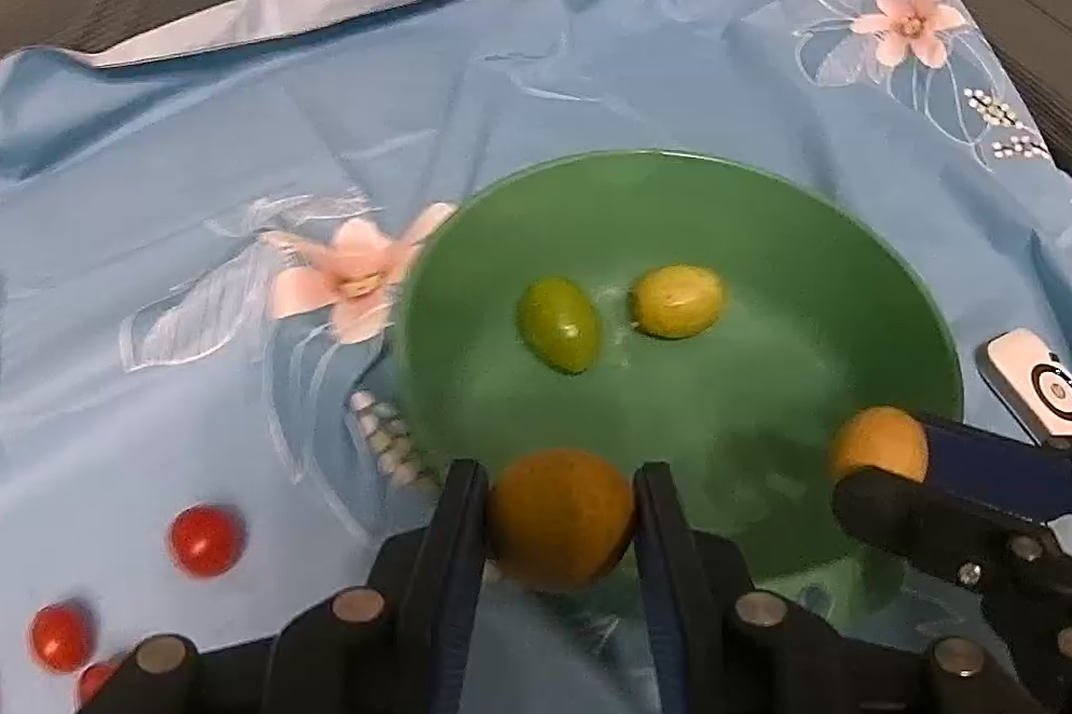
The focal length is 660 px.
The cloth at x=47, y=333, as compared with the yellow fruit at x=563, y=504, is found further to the left in the image.
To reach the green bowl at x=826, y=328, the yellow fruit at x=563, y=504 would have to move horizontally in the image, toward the right.
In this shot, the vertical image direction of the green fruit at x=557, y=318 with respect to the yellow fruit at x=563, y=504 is up.
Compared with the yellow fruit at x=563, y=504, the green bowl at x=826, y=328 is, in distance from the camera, farther.
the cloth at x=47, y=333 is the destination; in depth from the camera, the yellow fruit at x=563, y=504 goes farther
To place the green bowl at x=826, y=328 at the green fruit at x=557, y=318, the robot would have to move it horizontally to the left in the image.
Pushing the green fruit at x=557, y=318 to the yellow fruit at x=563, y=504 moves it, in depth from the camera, closer
